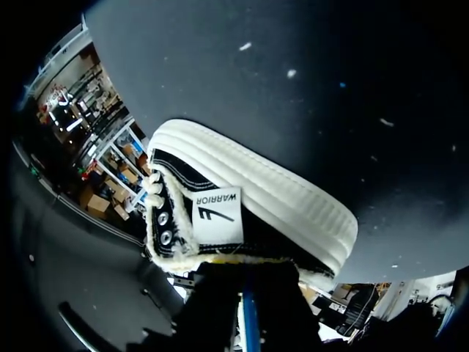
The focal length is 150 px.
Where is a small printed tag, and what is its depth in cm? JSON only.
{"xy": [217, 221], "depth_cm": 9.2}
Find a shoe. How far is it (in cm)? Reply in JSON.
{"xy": [295, 223], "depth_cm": 8.3}
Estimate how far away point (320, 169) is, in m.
0.075
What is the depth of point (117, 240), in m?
2.557
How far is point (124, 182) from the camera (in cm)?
208.6
